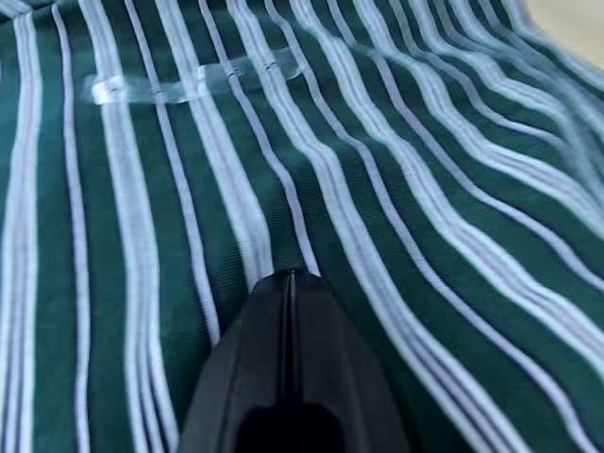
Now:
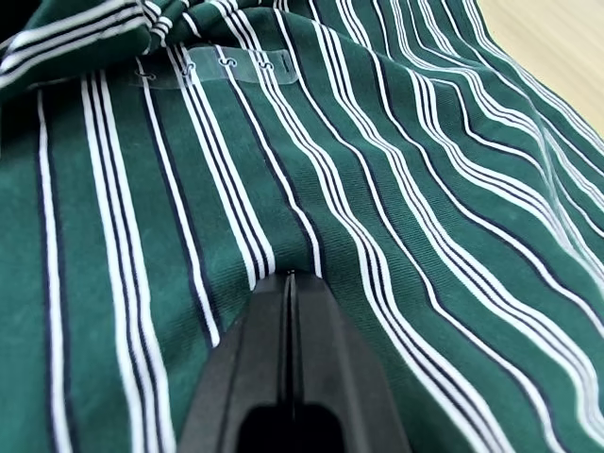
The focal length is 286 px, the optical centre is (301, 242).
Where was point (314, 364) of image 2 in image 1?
on the gripper
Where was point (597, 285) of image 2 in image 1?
out of view
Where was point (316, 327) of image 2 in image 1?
on the gripper
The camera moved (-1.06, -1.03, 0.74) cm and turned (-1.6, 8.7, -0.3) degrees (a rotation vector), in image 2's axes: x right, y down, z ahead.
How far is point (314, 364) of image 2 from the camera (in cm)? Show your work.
Match in image 1: it moves with the camera, so can't triangulate
Estimated depth ≈ 6.0 cm
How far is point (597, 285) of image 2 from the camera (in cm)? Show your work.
Match in image 1: out of view, so can't triangulate
Estimated depth ≈ 11.0 cm
